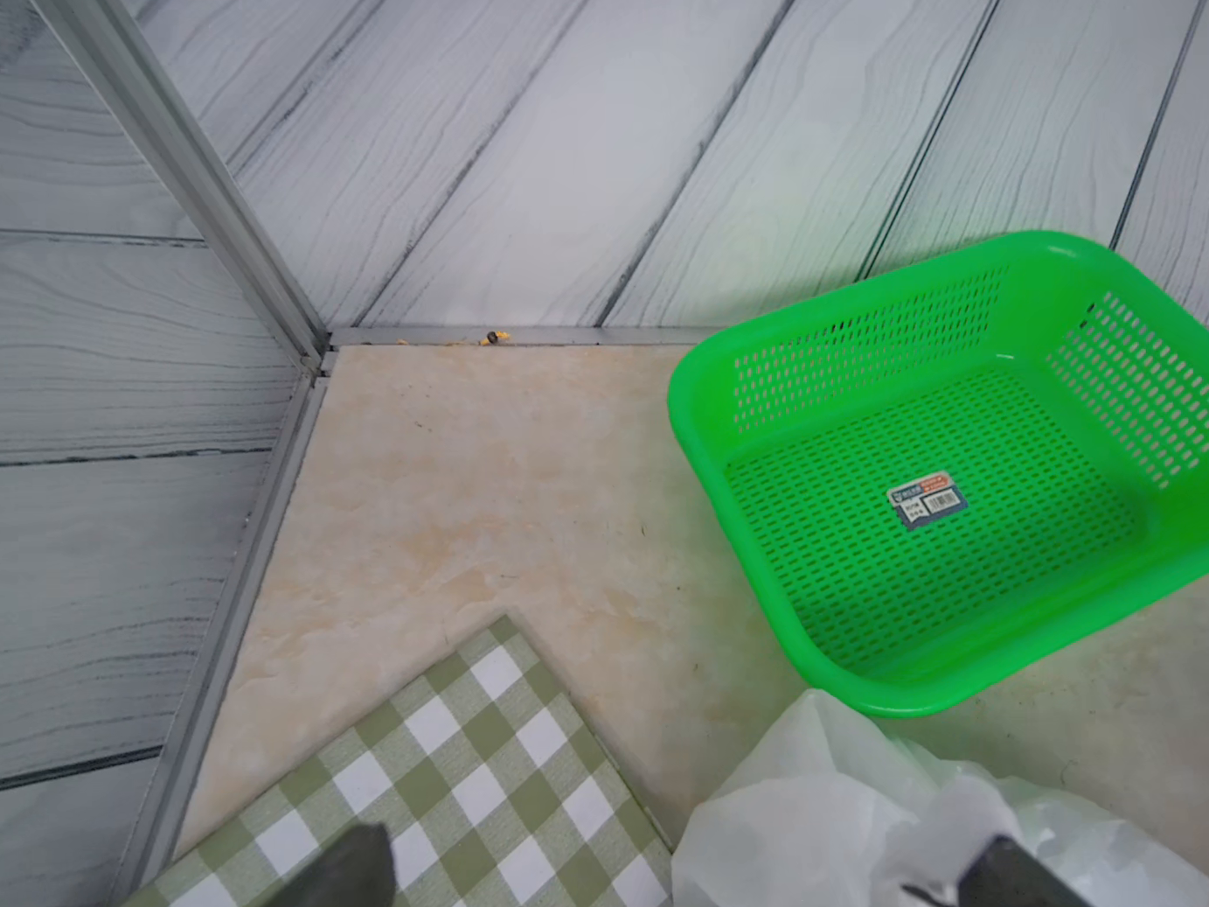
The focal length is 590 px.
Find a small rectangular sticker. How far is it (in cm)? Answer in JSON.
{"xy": [927, 498], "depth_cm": 44.5}
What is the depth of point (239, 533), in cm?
47.6
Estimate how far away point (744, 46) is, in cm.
37.4
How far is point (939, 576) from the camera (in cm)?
41.6
